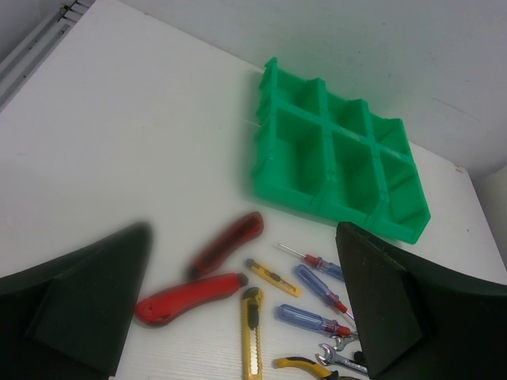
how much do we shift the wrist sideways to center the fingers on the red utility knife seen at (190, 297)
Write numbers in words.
Left: eight centimetres
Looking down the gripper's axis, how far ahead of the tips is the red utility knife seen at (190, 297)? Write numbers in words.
Six centimetres
